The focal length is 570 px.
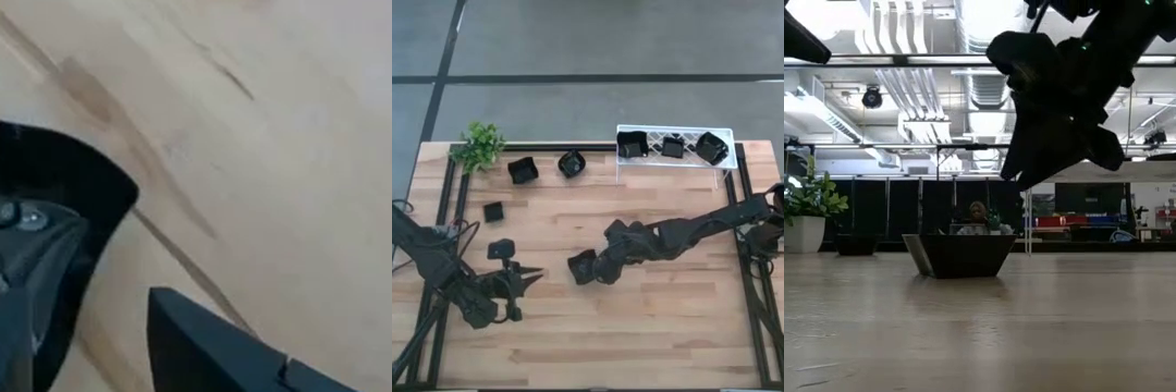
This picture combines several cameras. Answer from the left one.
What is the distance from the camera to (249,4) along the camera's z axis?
8.47 inches

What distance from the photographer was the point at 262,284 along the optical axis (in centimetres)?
19.0

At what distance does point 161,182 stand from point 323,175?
0.051 metres

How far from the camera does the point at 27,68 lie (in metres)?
0.214

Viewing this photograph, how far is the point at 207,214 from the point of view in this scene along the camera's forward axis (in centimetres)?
19.6

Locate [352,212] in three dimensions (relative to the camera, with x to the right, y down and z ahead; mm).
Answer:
(46, 5, 195)

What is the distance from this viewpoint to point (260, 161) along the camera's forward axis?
0.657ft

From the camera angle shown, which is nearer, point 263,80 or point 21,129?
point 21,129

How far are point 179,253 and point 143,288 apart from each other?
0.64 inches

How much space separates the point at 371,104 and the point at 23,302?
0.477 feet

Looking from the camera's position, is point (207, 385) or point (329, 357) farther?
point (329, 357)

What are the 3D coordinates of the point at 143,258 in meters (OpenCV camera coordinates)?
(-0.018, 0.021, 0.193)

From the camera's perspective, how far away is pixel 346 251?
0.628 feet

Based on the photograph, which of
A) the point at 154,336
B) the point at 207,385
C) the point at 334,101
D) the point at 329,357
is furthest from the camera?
the point at 334,101

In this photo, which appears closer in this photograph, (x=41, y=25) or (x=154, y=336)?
(x=154, y=336)

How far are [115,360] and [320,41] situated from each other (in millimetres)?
126

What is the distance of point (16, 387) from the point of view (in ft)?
0.250

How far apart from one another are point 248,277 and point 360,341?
3.6 cm

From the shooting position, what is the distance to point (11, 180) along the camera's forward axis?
0.602 ft

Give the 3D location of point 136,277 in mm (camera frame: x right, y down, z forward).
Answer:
(-20, 27, 191)

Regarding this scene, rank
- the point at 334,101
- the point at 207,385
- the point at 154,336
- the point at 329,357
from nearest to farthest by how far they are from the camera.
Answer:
the point at 207,385, the point at 154,336, the point at 329,357, the point at 334,101

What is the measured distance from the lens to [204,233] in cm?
19.4

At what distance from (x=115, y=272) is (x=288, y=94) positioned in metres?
0.082
